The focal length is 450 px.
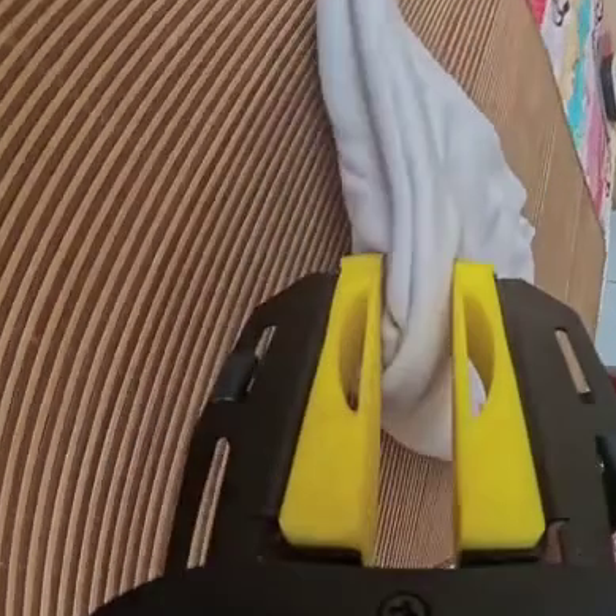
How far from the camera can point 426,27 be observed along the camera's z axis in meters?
0.371

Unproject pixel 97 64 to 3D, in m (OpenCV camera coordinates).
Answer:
(-0.108, -0.111, 0.188)

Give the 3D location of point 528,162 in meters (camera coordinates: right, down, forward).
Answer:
(0.339, -0.229, 0.612)

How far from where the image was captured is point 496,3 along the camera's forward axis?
1.581 feet

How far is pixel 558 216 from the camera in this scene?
751 mm

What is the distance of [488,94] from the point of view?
48.9 centimetres

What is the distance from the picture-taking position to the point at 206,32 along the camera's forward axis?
0.724ft

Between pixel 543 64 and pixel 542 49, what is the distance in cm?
2.7

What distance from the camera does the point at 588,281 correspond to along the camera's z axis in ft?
3.277

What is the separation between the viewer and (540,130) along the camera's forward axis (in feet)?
2.128

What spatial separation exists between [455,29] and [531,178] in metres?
0.314

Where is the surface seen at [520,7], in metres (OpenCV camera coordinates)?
(0.312, -0.479, 0.544)

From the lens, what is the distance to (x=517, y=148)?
1.877 ft

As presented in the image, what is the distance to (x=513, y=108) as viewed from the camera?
1.817 feet
